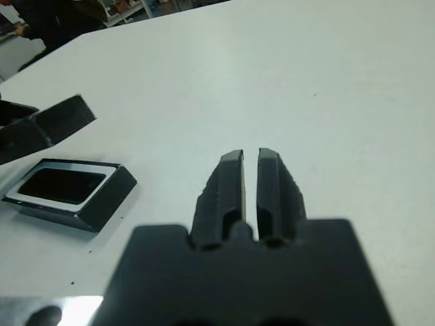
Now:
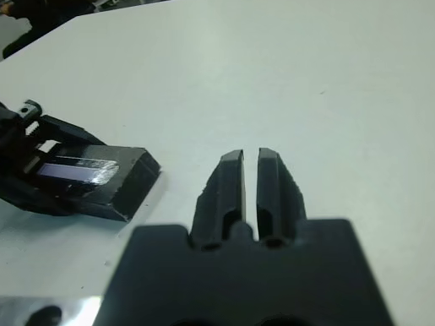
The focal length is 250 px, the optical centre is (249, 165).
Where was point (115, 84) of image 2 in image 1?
[114, 93]
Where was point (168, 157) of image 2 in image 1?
[159, 164]
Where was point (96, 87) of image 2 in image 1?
[96, 97]
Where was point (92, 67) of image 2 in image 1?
[95, 78]
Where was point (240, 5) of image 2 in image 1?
[243, 13]
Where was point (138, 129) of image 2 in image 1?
[131, 137]
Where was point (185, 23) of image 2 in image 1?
[188, 33]
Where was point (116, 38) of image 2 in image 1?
[122, 50]
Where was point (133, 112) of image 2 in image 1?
[128, 120]
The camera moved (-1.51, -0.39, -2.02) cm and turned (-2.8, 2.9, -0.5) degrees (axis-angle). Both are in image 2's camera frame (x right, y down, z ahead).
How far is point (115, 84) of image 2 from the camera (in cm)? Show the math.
Match in image 1: (114, 93)
Lens distortion: small
Without the rotation = (114, 93) rotated by (2.8, -2.9, 0.5) degrees = (96, 76)
Disparity in x = 96 - 115 = -19 px
Pixels from centre = 96 - 249 = -153 px
Depth = (focal length × move right - pixels from centre × move ahead) / disparity = (250 × (-1.51) - (-153) × (-2.02)) / (-19) = (-377.5 - 309.06) / (-19) = -686.56 / (-19) = 36.1 cm
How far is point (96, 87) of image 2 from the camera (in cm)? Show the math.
Match in image 1: (96, 97)
Lens distortion: small
Without the rotation = (96, 97) rotated by (2.8, -2.9, 0.5) degrees = (76, 80)
Disparity in x = 76 - 96 = -20 px
Pixels from centre = 76 - 249 = -173 px
Depth = (focal length × move right - pixels from centre × move ahead) / disparity = (250 × (-1.51) - (-173) × (-2.02)) / (-20) = (-377.5 - 349.46) / (-20) = -726.96 / (-20) = 36.3 cm
